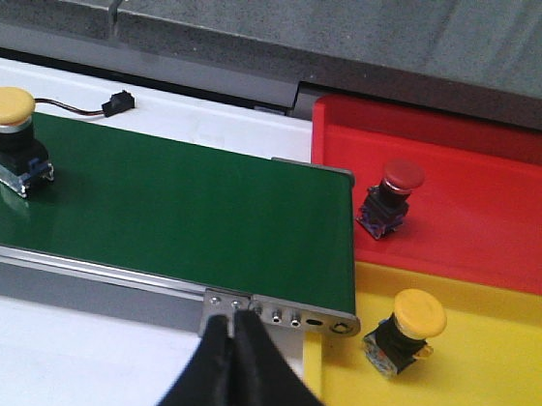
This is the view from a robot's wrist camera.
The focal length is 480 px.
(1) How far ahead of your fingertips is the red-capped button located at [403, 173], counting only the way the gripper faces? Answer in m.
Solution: It's 0.325 meters.
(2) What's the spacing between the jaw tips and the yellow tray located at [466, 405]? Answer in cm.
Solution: Around 33.8 centimeters to the yellow tray located at [466, 405].
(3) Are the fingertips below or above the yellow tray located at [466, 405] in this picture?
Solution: The fingertips appear above the yellow tray located at [466, 405] in the picture.
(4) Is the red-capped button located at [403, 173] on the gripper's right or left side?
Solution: Right for the red-capped button located at [403, 173].
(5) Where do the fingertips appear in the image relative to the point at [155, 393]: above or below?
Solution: The fingertips appear above the point at [155, 393] in the image.
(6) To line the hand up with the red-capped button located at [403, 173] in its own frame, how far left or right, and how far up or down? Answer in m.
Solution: Aligning the claw with the red-capped button located at [403, 173] in the gripper frame takes 0.152 meters to the right and 0.041 meters down.
